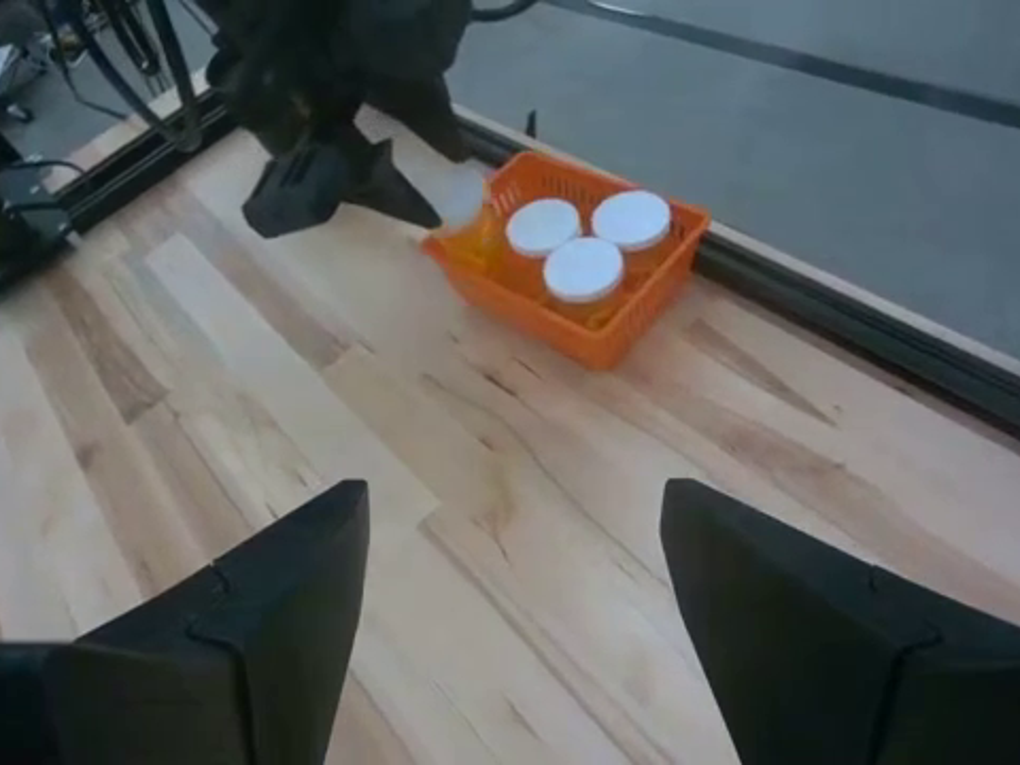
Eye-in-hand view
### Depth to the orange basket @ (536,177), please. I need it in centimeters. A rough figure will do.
49 centimeters or so.

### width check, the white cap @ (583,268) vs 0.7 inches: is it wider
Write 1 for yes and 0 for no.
1

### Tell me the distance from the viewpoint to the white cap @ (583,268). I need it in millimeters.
I'd estimate 394 millimeters.

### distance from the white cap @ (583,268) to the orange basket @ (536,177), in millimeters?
Looks like 126 millimeters.

